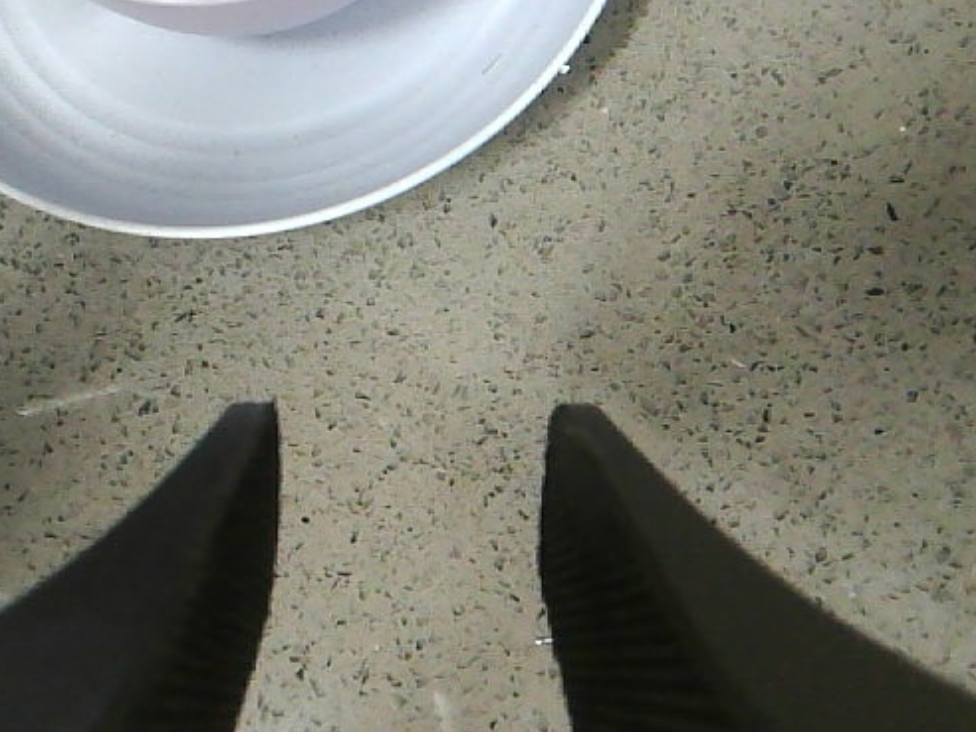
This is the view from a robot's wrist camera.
[request] What do the fingertips have to move, sideways, up/down and forward/back, to reach the plate seen at (112,122)?
[reply] 3 inches left; 0 inches up; 6 inches forward
